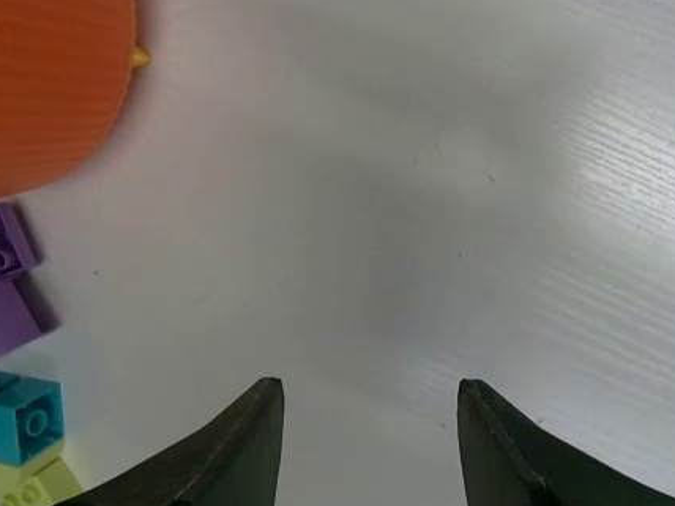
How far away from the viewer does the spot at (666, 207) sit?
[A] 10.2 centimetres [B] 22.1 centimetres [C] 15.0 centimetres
[B] 22.1 centimetres
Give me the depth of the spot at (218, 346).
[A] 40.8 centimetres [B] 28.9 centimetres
[B] 28.9 centimetres
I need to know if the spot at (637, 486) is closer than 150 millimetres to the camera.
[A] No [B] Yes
[B] Yes
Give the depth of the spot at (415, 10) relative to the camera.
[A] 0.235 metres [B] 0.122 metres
[A] 0.235 metres
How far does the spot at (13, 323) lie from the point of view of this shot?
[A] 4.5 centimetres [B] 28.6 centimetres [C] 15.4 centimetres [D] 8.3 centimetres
[B] 28.6 centimetres
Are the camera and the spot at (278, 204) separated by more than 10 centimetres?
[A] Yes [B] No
[A] Yes
